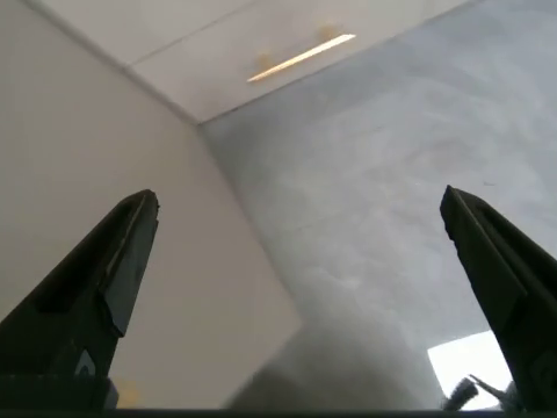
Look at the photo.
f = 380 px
The scene depth at point (400, 300) is 0.644 meters.
Point (395, 187) lies at roughly 0.659 meters from the camera.
The distance of point (286, 148) from point (475, 150) is about 0.322 meters.
The camera sees point (286, 148) at a depth of 0.714 meters.
